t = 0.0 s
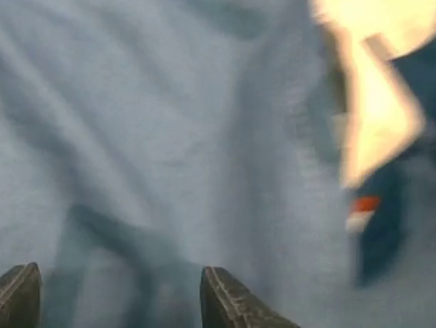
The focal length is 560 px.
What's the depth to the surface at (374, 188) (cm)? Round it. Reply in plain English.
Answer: Looking through the camera, the surface at (374, 188) is about 21 cm away.
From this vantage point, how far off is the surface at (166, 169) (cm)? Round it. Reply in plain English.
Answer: The surface at (166, 169) lies at roughly 17 cm from the camera.
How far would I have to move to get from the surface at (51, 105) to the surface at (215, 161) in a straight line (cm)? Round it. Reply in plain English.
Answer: The actual distance between the surface at (51, 105) and the surface at (215, 161) is close to 5 cm.
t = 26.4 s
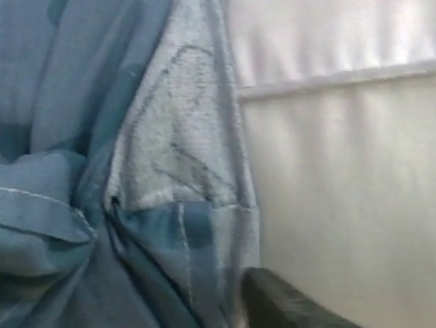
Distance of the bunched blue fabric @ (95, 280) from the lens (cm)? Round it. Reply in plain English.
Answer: The distance between the lens and the bunched blue fabric @ (95, 280) is 14 cm.
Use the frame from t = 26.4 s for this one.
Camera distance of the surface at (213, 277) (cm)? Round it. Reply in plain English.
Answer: The distance from the camera to the surface at (213, 277) is 13 cm.
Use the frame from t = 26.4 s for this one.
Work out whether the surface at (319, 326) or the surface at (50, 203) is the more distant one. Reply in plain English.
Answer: Between the surface at (50, 203) and the surface at (319, 326), the one that lies farther from the camera is the surface at (50, 203).
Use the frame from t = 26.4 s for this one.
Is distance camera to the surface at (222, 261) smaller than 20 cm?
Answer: Yes.
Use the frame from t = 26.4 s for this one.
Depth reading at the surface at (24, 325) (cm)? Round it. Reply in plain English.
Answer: In camera coordinates, the surface at (24, 325) has a depth of 14 cm.
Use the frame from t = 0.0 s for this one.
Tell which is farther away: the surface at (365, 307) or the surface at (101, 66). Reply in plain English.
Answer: Of the surface at (365, 307) and the surface at (101, 66), the one farther from the camera is the surface at (365, 307).
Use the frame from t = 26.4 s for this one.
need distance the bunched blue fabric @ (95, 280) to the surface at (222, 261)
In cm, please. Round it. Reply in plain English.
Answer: A straight line from the bunched blue fabric @ (95, 280) to the surface at (222, 261) would be 3 cm long.
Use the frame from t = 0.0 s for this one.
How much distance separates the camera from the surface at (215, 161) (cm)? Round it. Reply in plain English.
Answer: The surface at (215, 161) sits 18 cm from the camera.
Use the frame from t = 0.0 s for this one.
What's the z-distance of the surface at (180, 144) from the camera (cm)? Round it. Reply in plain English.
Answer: Looking through the camera, the surface at (180, 144) is about 17 cm away.
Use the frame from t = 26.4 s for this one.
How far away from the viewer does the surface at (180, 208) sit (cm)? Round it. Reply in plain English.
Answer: Relative to the camera, the surface at (180, 208) sits at a depth of 13 cm.
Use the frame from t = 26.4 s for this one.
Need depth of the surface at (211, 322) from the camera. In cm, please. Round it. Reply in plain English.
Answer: The z-distance from the camera to the surface at (211, 322) is 14 cm.
